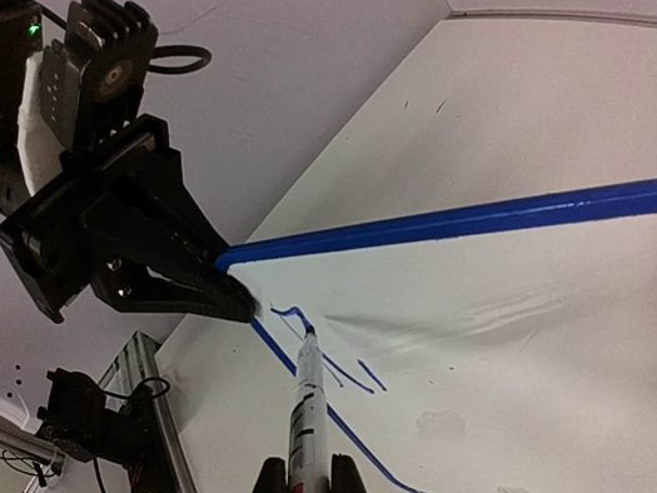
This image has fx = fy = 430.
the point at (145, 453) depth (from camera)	447 millimeters
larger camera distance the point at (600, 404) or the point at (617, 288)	The point at (600, 404)
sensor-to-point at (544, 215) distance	85 millimeters
